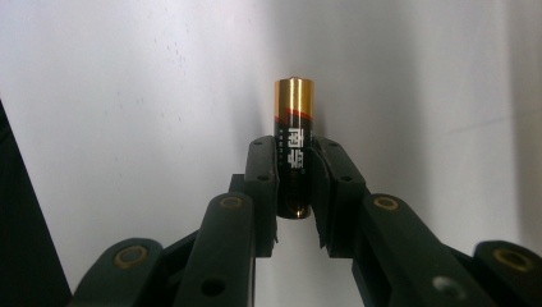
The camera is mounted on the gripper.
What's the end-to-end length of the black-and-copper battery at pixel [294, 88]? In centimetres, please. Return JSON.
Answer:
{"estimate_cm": 4.2}
